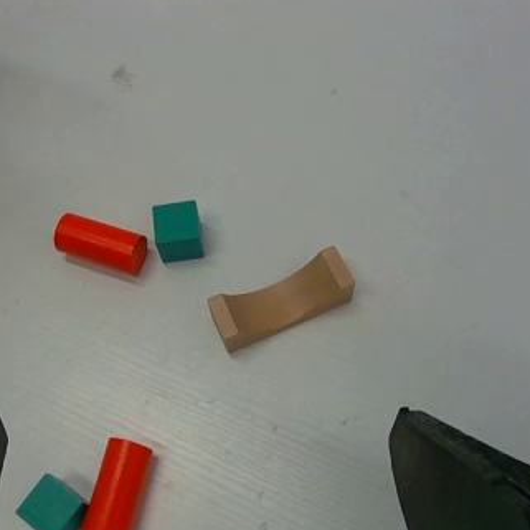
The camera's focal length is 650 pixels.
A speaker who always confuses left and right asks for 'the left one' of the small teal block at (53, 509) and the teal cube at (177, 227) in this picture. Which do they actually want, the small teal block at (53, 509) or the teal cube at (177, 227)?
the teal cube

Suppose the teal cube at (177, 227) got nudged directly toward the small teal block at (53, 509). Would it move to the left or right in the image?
left

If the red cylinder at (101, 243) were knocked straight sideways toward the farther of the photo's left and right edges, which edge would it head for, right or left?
right

